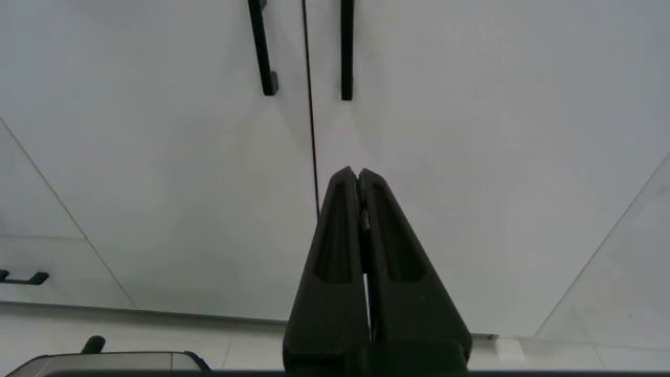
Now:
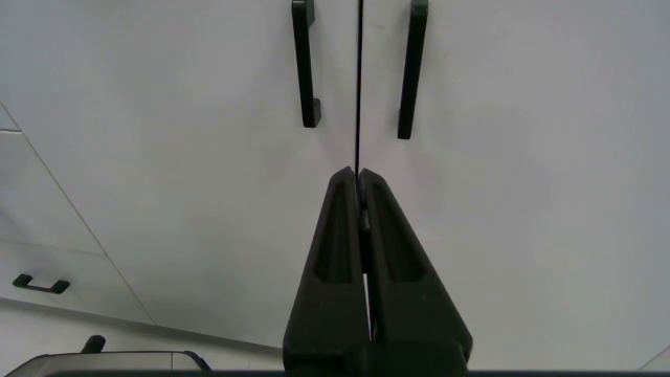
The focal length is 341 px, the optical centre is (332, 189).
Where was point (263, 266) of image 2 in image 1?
[237, 235]
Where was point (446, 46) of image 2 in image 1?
[373, 20]
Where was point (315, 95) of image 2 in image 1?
[272, 68]
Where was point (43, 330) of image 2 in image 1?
[22, 327]
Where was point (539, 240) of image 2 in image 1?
[471, 187]
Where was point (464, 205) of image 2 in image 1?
[405, 160]
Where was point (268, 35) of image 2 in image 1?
[228, 16]
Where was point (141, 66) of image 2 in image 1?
[118, 48]
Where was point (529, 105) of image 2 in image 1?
[444, 67]
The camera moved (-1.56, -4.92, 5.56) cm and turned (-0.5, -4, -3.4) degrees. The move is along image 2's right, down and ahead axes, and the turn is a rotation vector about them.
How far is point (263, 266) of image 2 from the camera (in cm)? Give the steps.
Match in image 1: (237, 235)
Lens distortion: small
Without the rotation = (237, 235) rotated by (0.5, 4, 3.4) degrees = (260, 226)
Parallax in y = 226 − 266 = -40 px
Pixels from centre = 226 − 189 = 37 px
Depth = (focal length × move down − pixels from centre × move ahead) / parallax = (341 × (-4.92) − 37 × 5.56) / (-40) = (-1677.72 − 205.72) / (-40) = -1883.44 / (-40) = 47.1 cm
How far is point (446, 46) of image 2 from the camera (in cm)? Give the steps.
Match in image 1: (373, 20)
Lens distortion: small
Without the rotation = (373, 20) rotated by (0.5, 4, 3.4) degrees = (408, 18)
Parallax in x = 408 − 446 = -38 px
Pixels from centre = 408 − 332 = 76 px
Depth = (focal length × move right − pixels from centre × move ahead) / parallax = (341 × (-1.56) − 76 × 5.56) / (-38) = (-531.96 − 422.56) / (-38) = -954.52 / (-38) = 25.1 cm
